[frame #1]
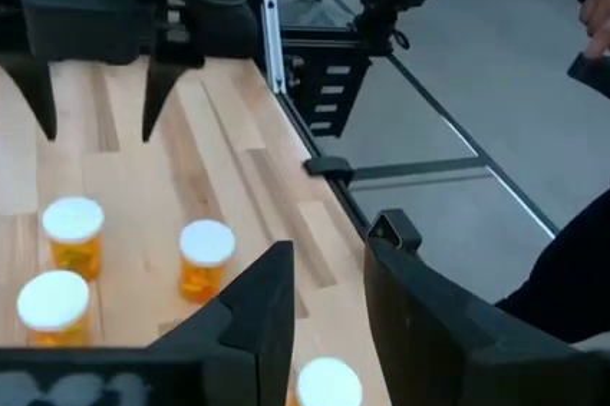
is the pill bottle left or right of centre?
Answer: left
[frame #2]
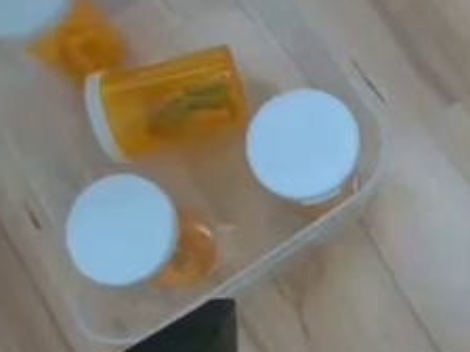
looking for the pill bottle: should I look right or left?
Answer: left
